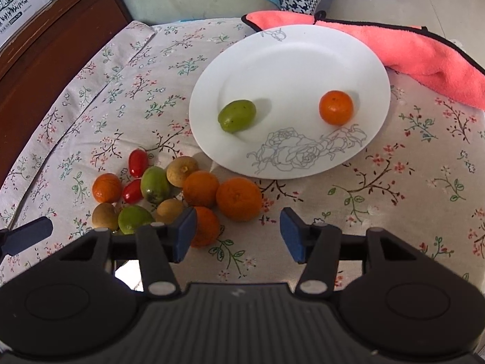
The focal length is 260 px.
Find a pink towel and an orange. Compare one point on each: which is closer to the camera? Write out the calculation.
Pink towel: pixel (431, 65), depth ≈ 19.9 cm
Orange: pixel (205, 226), depth ≈ 17.8 cm
Depths: 17.8 < 19.9
Closer: orange
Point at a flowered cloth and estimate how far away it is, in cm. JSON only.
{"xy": [396, 183], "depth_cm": 17.6}
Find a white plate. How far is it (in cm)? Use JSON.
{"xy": [293, 58], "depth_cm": 27.1}
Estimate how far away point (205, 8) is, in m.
0.41
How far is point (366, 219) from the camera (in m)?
0.17
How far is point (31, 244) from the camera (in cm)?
14.8
